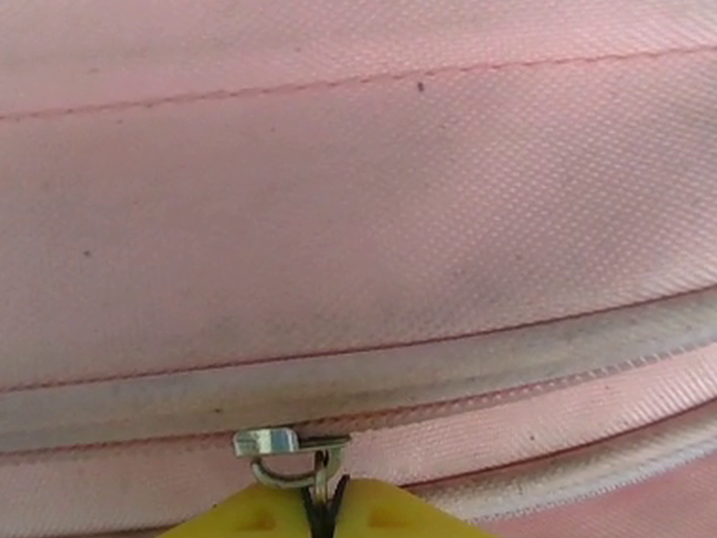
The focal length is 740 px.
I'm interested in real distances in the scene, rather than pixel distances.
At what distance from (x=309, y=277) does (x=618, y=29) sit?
0.163ft

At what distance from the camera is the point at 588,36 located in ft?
0.302

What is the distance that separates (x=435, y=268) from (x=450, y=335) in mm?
10

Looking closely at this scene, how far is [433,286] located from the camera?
0.331 feet

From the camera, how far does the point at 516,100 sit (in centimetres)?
9.6

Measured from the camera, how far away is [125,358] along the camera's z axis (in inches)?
3.81

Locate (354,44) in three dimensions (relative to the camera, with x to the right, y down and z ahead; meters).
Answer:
(0.000, -0.026, 0.085)

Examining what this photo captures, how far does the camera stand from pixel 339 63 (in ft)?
0.282

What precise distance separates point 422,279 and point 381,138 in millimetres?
20

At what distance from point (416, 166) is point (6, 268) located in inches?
2.10

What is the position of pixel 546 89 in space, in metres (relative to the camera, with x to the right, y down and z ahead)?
(0.024, -0.023, 0.096)

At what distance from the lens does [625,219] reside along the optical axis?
102 mm

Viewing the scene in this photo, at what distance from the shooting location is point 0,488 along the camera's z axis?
10.1 cm

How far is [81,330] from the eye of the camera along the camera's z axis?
9.4cm

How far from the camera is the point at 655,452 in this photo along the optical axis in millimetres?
124

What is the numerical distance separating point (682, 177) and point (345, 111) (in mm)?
46

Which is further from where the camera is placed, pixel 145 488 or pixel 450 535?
pixel 145 488

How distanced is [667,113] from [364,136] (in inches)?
1.58

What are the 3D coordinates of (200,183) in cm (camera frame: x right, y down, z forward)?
(-2.0, -1.1, 9.2)

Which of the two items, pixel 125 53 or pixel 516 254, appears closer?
pixel 125 53
